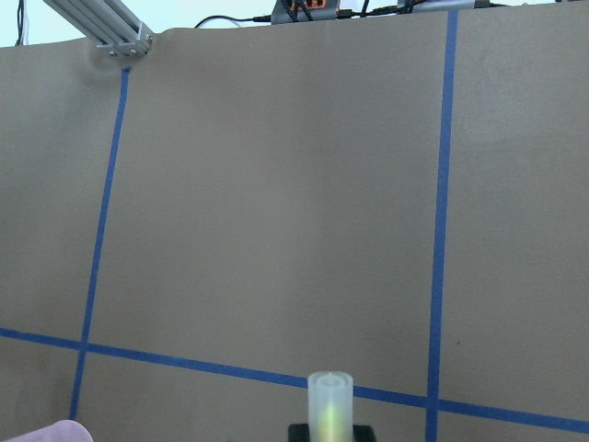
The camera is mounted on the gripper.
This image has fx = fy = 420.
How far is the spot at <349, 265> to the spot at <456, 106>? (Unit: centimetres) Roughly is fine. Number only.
20
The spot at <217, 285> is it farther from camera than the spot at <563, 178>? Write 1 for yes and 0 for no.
1
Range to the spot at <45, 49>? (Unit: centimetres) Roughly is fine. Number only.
61
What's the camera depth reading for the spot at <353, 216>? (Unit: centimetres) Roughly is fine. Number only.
44
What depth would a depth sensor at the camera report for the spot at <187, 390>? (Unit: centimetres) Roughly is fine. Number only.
46
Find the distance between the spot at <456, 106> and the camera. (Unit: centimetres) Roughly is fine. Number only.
44
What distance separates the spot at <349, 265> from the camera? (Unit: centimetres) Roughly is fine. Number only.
44
